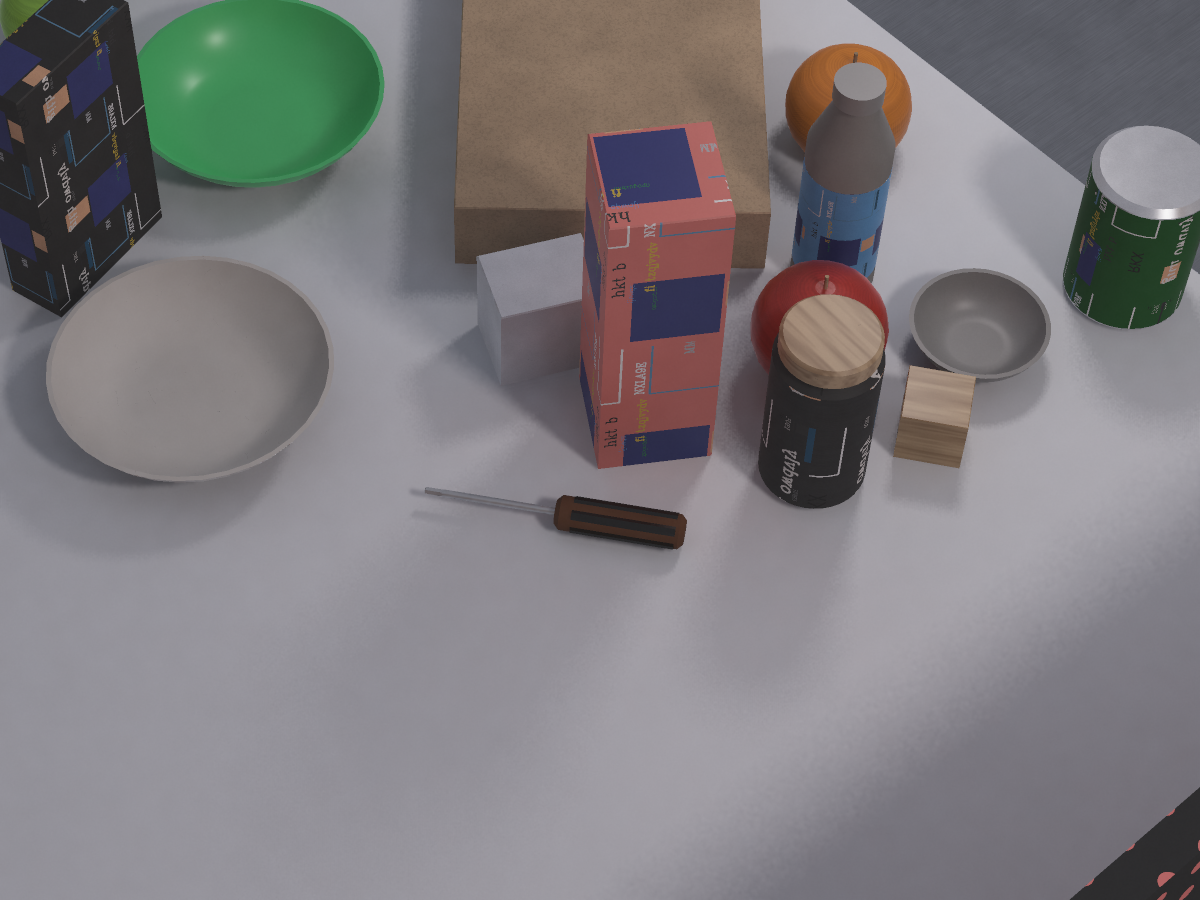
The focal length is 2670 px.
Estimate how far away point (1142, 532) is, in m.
1.545
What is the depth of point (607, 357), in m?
1.477
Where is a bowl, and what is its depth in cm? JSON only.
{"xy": [190, 368], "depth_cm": 159.3}
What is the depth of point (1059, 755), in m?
1.456
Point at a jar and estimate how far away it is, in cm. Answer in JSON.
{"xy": [821, 401], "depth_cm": 146.1}
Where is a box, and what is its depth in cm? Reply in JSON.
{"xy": [532, 308], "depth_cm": 154.9}
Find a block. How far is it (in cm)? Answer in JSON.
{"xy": [934, 416], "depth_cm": 154.2}
